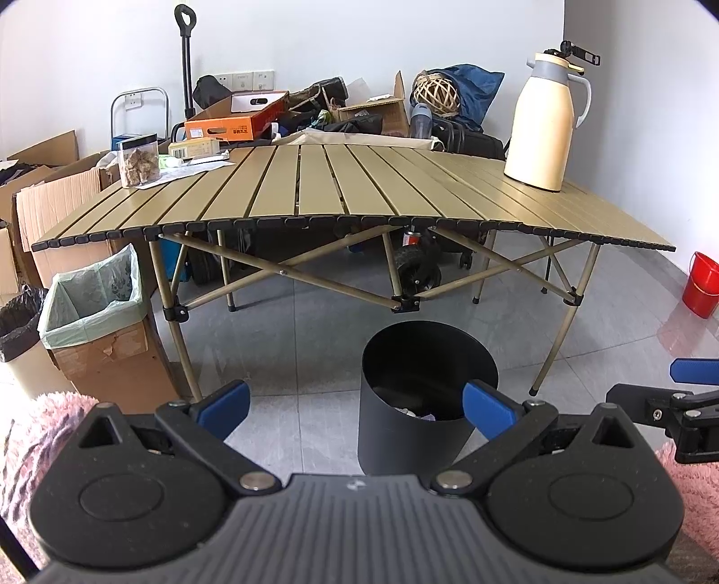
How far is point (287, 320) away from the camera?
1.002 m

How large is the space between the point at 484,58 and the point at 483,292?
1082mm

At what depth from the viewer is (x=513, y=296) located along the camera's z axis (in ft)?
3.881

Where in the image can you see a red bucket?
(701, 289)

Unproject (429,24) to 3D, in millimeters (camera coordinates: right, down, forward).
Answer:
(309, -1186, 1054)

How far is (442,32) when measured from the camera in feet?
3.542

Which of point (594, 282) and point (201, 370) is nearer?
point (201, 370)

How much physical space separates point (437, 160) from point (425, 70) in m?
0.758

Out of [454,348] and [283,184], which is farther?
[454,348]

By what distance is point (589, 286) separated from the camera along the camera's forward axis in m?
1.303

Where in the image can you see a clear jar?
[138, 160]

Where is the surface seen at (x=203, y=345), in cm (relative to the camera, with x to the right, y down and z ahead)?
(-43.9, 12.9, 88.3)

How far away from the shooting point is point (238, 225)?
1.201ft

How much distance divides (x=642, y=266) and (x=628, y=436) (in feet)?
7.840

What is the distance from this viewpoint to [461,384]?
60.1 centimetres

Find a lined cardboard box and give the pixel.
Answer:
(97, 323)

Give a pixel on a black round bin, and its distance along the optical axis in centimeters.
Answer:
[406,431], 44.0 centimeters

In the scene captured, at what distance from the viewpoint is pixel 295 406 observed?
2.447 feet

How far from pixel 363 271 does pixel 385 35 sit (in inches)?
40.05

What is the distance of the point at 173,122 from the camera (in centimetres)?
113.0

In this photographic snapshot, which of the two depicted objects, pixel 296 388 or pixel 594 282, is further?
pixel 594 282

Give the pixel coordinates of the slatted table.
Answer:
(341, 193)

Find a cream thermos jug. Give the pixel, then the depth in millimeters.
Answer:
(543, 123), 554 millimeters
